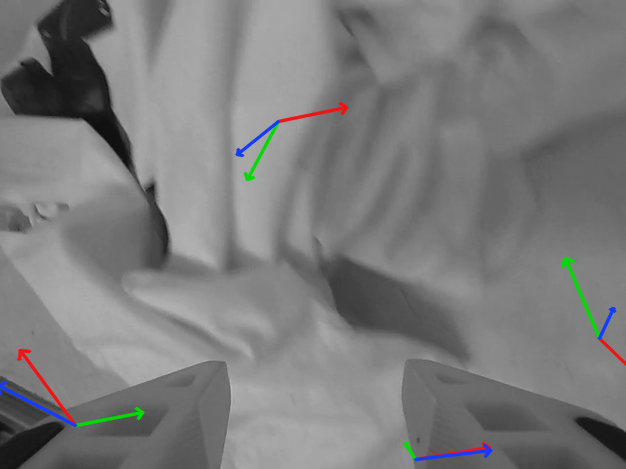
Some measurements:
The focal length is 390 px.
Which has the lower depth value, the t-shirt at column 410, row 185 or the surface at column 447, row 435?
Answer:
Should be the surface at column 447, row 435.
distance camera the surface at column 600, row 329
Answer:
Roughly 6.1 in.
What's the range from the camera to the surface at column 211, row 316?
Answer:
The camera is 5.7 in from the surface at column 211, row 316.
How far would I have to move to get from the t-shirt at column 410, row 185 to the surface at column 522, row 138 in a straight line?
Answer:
approx 2.0 in
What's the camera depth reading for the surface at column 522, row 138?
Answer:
Depth: 6.3 in.
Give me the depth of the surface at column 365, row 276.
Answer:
About 7.6 in from the camera.
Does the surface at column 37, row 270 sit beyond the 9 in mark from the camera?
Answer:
No.
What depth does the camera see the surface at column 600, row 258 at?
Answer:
I'd estimate 6.0 in.
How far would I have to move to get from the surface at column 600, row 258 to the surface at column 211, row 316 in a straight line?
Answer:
Looks like 6.1 in.
